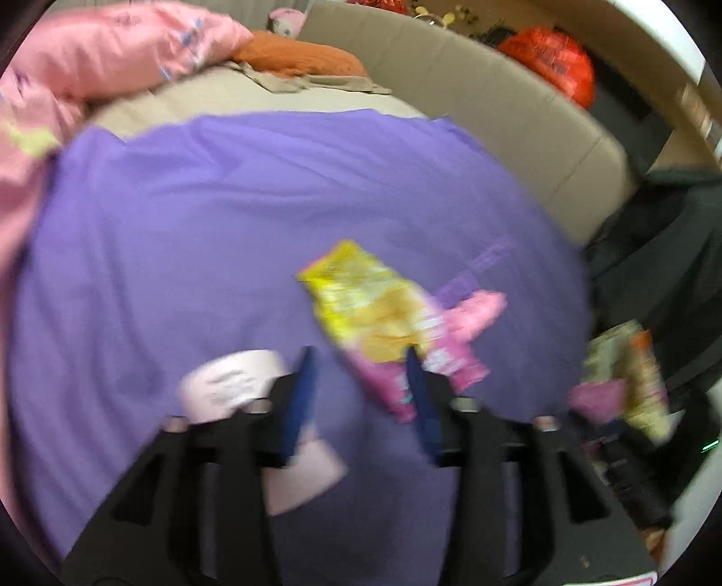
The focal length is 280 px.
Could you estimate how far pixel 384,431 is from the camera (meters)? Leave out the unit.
0.148
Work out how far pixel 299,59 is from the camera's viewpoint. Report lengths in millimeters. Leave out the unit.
497
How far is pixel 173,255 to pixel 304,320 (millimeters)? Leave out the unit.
102
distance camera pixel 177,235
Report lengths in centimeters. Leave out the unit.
16.7
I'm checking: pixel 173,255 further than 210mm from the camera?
No.
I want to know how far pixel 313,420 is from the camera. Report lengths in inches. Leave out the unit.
5.4
